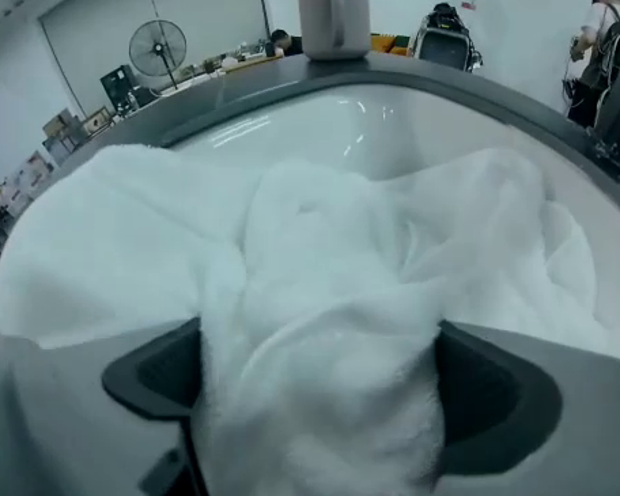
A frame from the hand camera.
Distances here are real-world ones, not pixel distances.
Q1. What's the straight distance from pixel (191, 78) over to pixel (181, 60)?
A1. About 569mm

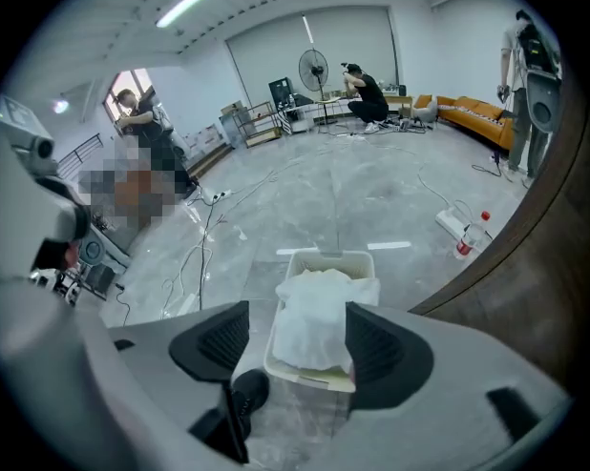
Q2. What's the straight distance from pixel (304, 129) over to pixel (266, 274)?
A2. About 2626mm

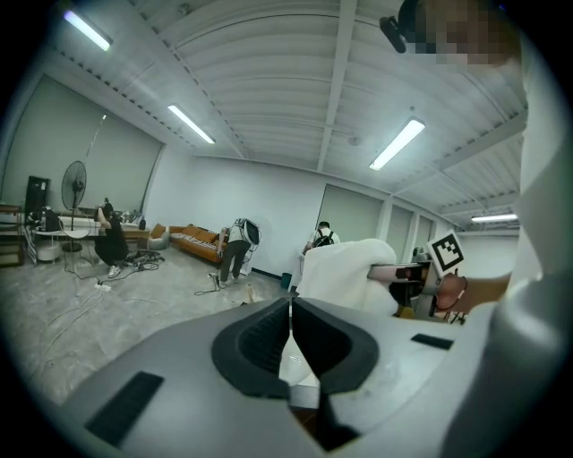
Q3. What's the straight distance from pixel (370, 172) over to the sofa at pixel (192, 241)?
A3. About 4384mm

